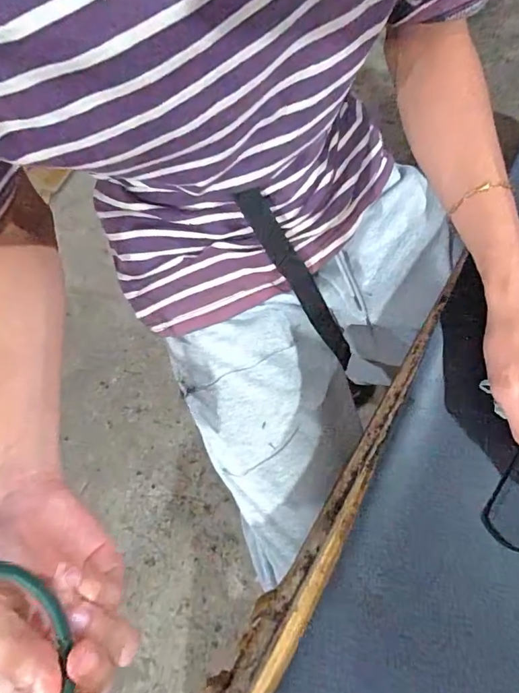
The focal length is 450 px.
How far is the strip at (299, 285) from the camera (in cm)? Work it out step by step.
Endpoints: (243, 191), (348, 363)
Actual span: about 20.5 cm
Span in the image = sqrt((348 - 243)^2 + (363 - 191)^2) = 202 px
Depth = focal length * actual span / span in the image = 450 * 20.5 / 202 = 45.7 cm
